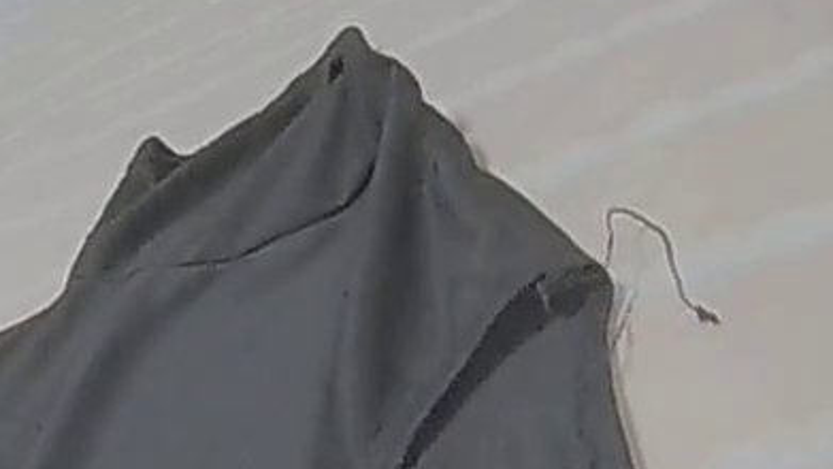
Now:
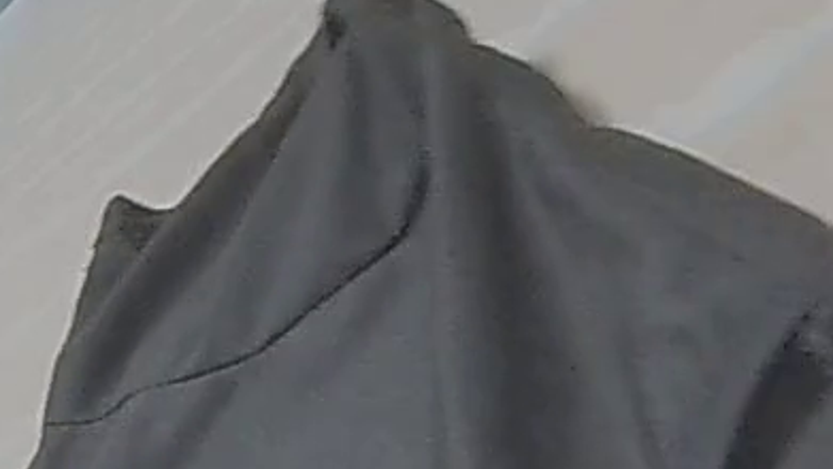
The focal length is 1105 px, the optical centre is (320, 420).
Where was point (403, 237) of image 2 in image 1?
[348, 206]
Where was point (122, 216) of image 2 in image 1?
[153, 152]
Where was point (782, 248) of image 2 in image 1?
[544, 246]
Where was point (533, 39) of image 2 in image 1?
[459, 106]
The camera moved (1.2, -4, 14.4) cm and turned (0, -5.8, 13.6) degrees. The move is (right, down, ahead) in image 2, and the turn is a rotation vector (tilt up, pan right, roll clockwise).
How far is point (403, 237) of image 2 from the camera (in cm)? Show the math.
In image 1: (348, 206)
Lens distortion: small
Corrected for the turn = (348, 206) rotated by (0, 5.8, -13.6) degrees = (408, 191)
Shift in y = 191 - 237 = -46 px
Pixels from centre = 191 - 420 = -229 px
Depth = (focal length · move down - pixels from centre · move ahead) / shift = (1105 · (-4) - (-229) · 14.4) / (-46) = (-4420 - (-3297.6)) / (-46) = -1122.4 / (-46) = 24.4 cm
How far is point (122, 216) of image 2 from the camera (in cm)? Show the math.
In image 1: (153, 152)
Lens distortion: small
Corrected for the turn = (153, 152) rotated by (0, 5.8, -13.6) degrees = (208, 189)
Shift in x = 208 - 122 = 86 px
Pixels from centre = 208 - 320 = -112 px
Depth = (focal length · move right - pixels from centre · move ahead) / shift = (1105 · 1.2 - (-112) · 14.4) / 86 = (1326 - (-1612.8)) / 86 = 2938.8 / 86 = 34.2 cm
